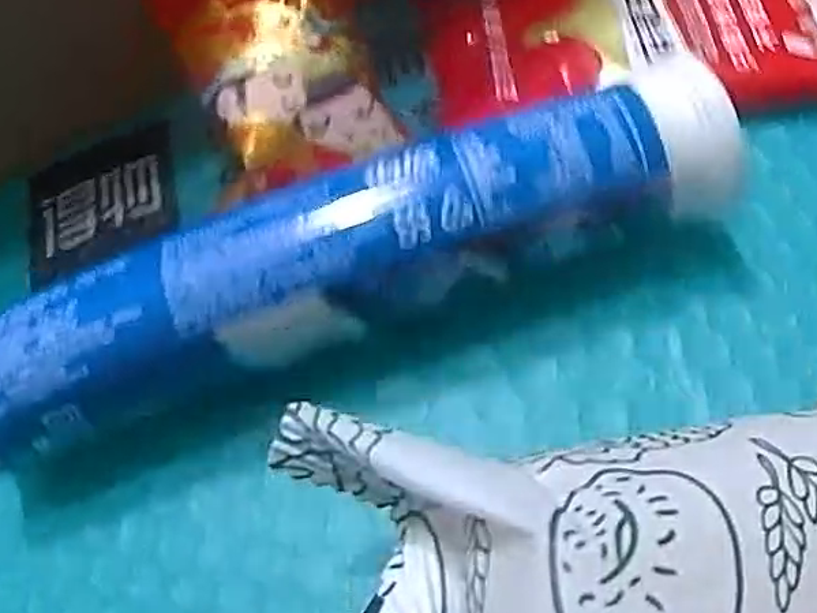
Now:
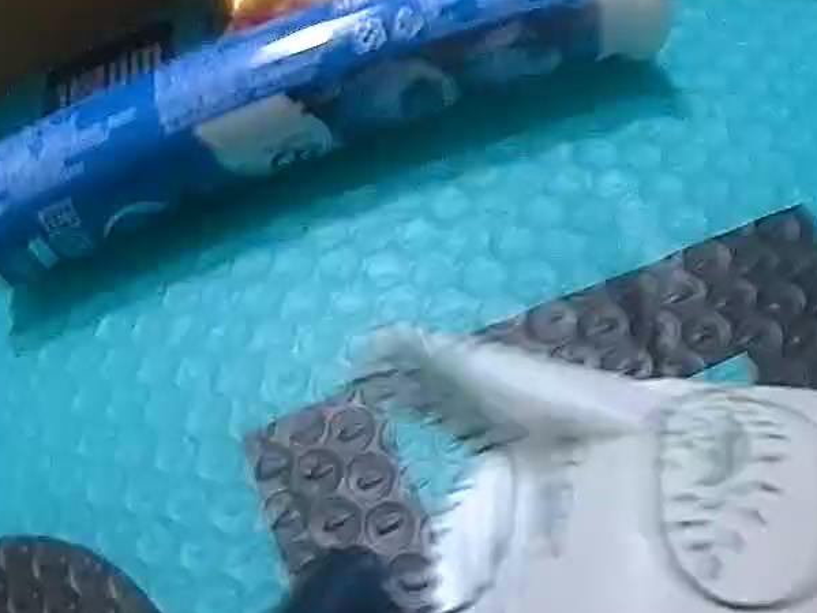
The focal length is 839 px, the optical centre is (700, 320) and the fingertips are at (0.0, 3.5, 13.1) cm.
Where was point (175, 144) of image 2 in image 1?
[192, 347]
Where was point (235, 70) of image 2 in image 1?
[257, 260]
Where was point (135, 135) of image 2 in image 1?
[145, 337]
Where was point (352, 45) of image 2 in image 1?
[393, 236]
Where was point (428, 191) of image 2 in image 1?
[477, 387]
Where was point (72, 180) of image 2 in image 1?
[77, 384]
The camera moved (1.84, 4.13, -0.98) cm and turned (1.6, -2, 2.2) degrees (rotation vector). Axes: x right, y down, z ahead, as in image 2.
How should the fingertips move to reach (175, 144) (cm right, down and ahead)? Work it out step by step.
Match in image 1: (192, 347)
Lens distortion: too large to triangulate
Estimated depth ≈ 12.4 cm
Right of the camera ≈ -9.2 cm
Down from the camera ≈ -3.1 cm
From the fingertips = (right, down, depth) − fingertips = (-9.2, -3.1, 12.4) − (0.0, 3.5, 13.1) = (-9.2, -6.6, -0.7) cm
If I closed now, would that point be between the fingertips? no
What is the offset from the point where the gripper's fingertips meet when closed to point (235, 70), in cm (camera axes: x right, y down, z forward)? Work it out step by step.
Match in image 1: (257, 260)
Lens distortion: too large to triangulate
Estimated depth ≈ 12.8 cm
Right of the camera ≈ -8.3 cm
Down from the camera ≈ -4.5 cm
From the fingertips = (right, down, depth) − fingertips = (-8.3, -4.5, 12.8) − (0.0, 3.5, 13.1) = (-8.3, -8.0, -0.3) cm
If I closed now, would that point be between the fingertips? no
